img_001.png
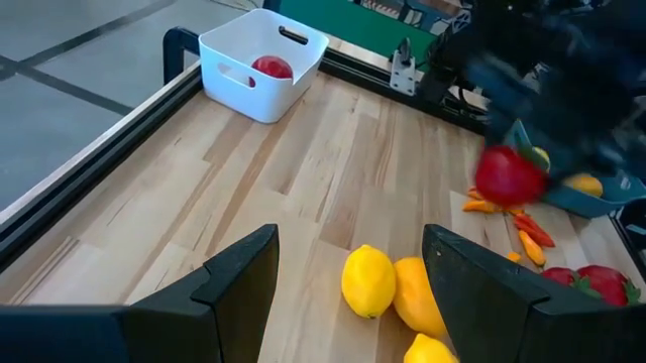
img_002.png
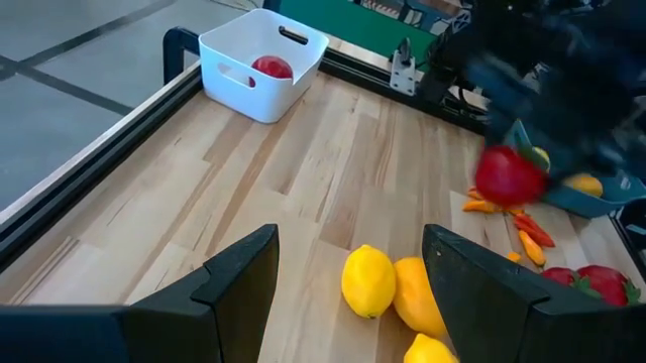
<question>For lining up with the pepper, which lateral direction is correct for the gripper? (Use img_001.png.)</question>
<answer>right</answer>
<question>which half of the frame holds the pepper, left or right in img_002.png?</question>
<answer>right</answer>
